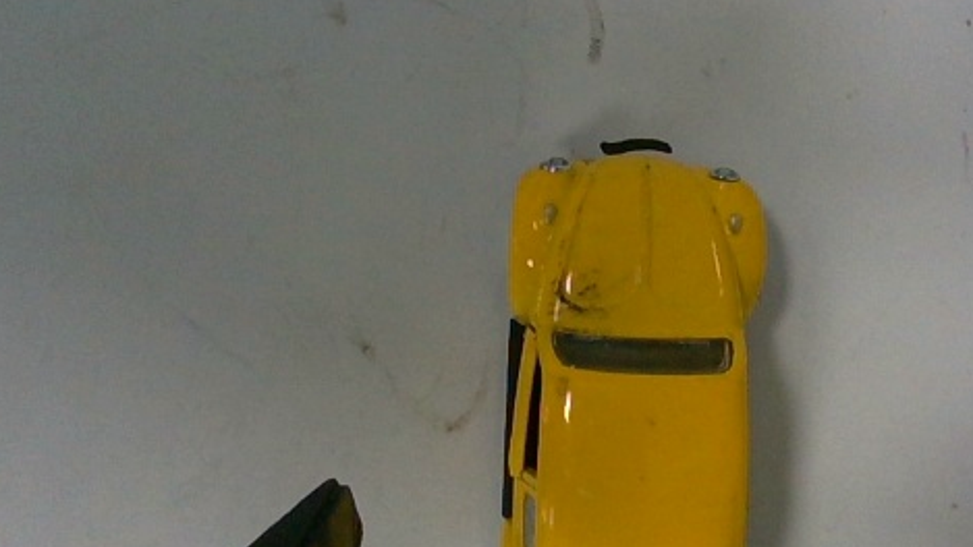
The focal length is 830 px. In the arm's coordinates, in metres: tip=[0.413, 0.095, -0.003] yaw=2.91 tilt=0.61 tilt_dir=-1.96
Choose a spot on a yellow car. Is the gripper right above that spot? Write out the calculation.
Yellow car: at (635, 249)
Where the gripper would land: (618, 460)
Gap right in the picture ≈ 0.003 m
Gap up in the picture ≈ 0.034 m
Picture right, in the arm's axes = (cos(yaw), sin(yaw)) = (cos(2.91), sin(2.91)) = (-0.973, 0.230)
Picture up, in the arm's axes = (-sin(yaw), cos(yaw)) = (-0.230, -0.973)
Move = gap right × picture right + gap up × picture up = 0.003 × (-0.973, 0.230) + 0.034 × (-0.230, -0.973) = (-0.011, -0.032) m
New position = tip + move = (0.413, 0.095) + (-0.011, -0.032) = (0.402, 0.063) m
Length of the move = √((-0.011)² + (-0.032)²) = 0.034 m
Lined up (within 0.02 m)? 0.034 ≥ 0.02, so no
